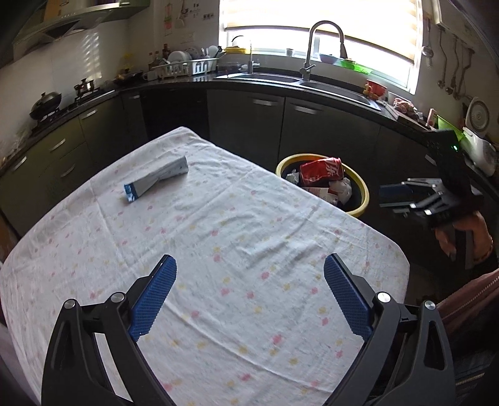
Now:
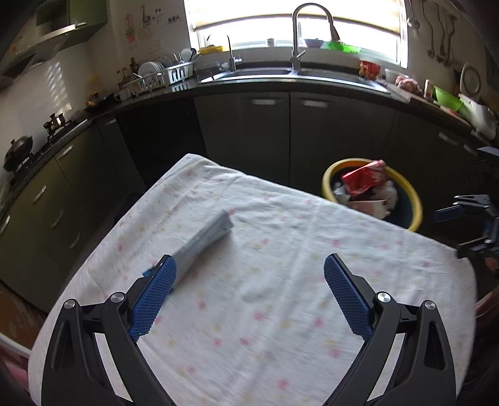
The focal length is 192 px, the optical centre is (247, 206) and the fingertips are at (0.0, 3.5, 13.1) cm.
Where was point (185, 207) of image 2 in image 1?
[166, 158]
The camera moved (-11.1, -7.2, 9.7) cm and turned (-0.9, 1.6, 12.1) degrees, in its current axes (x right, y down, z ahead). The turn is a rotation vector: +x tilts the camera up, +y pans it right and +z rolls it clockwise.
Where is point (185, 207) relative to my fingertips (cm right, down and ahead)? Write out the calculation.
Same point in image 1: (166, 158)
Lens distortion: too large to triangulate
Depth by eye ≈ 27.7 cm
Right of the camera ≈ -9.4 cm
Down from the camera ≈ 0.3 cm
From the fingertips = (right, down, depth) - fingertips = (-9.4, 0.3, 27.7) - (0.0, 3.5, 13.1) = (-9.4, -3.2, 14.6) cm
If I closed now, would that point be between the fingertips? no
